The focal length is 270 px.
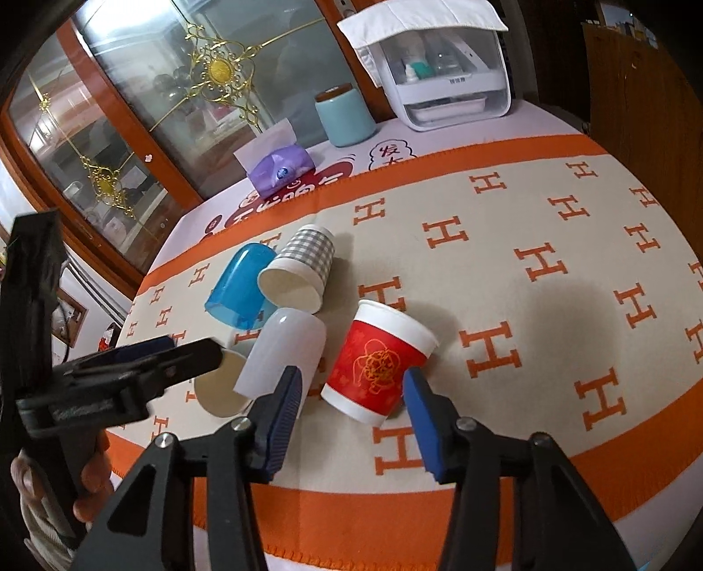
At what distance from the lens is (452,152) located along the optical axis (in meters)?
0.37

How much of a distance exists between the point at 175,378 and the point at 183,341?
0.31 metres

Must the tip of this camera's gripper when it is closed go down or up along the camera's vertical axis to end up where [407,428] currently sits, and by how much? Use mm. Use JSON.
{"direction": "down", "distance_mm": 62}

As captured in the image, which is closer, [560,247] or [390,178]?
[560,247]

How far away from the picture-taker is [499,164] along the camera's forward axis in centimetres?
31.7

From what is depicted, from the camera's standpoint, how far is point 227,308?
276mm

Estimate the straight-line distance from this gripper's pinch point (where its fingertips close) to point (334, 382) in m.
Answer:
0.06

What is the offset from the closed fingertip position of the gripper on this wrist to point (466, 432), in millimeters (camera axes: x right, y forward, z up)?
(33, -61, -2)

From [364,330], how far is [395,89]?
18.04 inches

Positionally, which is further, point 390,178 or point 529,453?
point 390,178

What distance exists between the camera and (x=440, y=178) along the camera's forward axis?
34.3 centimetres

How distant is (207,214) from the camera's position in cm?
64.7

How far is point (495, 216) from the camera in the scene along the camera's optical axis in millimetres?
270

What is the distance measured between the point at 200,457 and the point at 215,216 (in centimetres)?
67.9

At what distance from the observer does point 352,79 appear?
49.9 centimetres

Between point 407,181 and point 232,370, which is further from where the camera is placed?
point 407,181

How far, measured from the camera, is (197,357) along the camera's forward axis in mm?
128

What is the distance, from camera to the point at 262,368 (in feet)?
0.68

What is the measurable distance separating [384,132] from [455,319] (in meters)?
0.48

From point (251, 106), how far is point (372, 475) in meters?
0.80

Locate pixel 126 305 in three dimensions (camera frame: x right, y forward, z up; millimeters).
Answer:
(-1311, 1154, -15)

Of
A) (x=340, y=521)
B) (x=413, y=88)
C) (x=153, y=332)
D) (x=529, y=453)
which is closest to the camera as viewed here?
(x=529, y=453)

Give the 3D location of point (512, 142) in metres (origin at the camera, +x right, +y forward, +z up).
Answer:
(0.274, 0.338, 0.274)

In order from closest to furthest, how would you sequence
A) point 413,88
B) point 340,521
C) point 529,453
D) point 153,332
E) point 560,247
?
1. point 529,453
2. point 340,521
3. point 560,247
4. point 413,88
5. point 153,332

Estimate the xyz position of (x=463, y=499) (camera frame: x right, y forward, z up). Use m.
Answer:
(0.024, 0.044, -0.043)

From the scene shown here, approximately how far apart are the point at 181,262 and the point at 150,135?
458 mm

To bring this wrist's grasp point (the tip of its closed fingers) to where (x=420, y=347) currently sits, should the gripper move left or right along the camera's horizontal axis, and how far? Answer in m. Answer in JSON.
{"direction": "right", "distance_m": 0.045}
